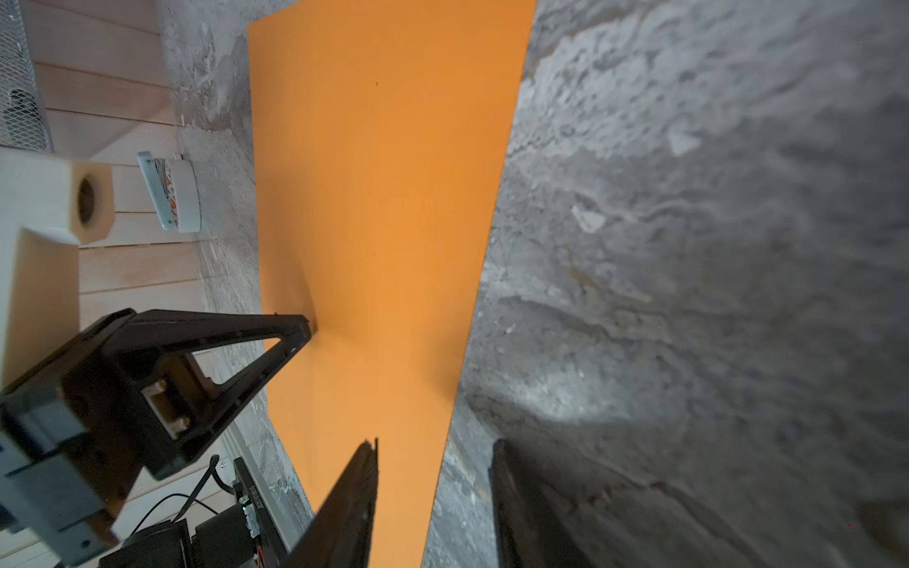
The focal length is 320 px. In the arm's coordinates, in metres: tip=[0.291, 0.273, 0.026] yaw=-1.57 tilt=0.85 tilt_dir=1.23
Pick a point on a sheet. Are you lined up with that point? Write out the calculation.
Sheet: at (383, 197)
Where the gripper would land if lowered straight down: (473, 437)
Offset right in the picture: about -0.045 m
Offset up in the picture: about 0.073 m
Picture right, in the arm's axes = (cos(yaw), sin(yaw)) = (cos(-1.57), sin(-1.57)) = (0.001, -1.000)
Picture up, in the arm's axes = (-sin(yaw), cos(yaw)) = (1.000, 0.001)
Move = offset right * picture right + offset up * picture up = -0.045 * (0.001, -1.000) + 0.073 * (1.000, 0.001) = (0.073, 0.045) m
New position = tip + move = (0.291, 0.273) + (0.073, 0.045) = (0.364, 0.318) m
Length of the move = sqrt(0.073^2 + 0.045^2) = 0.086 m
Lined up (within 0.02 m)? 0.086 >= 0.02, so no
